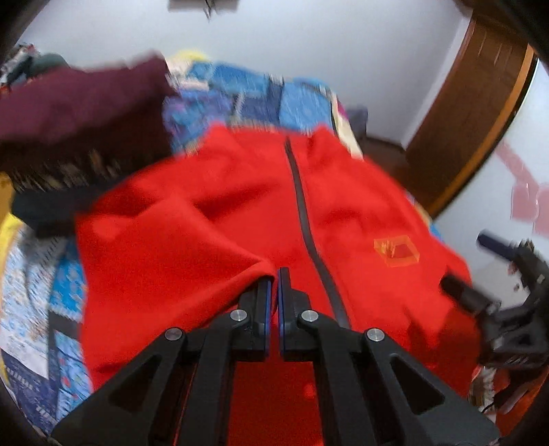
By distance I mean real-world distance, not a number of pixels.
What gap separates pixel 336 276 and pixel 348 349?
0.126m

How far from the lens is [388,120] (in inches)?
61.20

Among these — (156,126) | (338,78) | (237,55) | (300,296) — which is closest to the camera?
(300,296)

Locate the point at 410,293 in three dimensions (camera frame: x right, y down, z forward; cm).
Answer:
(13.9, 7.4, 17.4)

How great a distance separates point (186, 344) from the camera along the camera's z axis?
6.3 cm

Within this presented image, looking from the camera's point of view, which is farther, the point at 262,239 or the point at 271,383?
the point at 262,239

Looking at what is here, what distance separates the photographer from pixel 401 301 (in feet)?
0.551

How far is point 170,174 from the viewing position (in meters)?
0.193

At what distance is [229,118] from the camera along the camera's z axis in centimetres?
32.8

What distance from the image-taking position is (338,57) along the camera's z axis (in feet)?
3.429

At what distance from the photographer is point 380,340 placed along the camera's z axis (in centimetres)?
6.0

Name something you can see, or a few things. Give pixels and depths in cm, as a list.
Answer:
- sleeve [178, 240]: 13.4 cm

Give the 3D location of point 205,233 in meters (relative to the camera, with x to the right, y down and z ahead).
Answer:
(-0.046, 0.008, 0.135)

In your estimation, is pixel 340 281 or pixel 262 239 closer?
pixel 340 281

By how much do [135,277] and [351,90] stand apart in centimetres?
168.6

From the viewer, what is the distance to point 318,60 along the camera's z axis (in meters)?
1.061

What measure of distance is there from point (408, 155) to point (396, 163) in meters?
0.304

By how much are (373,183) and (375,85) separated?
1542 mm
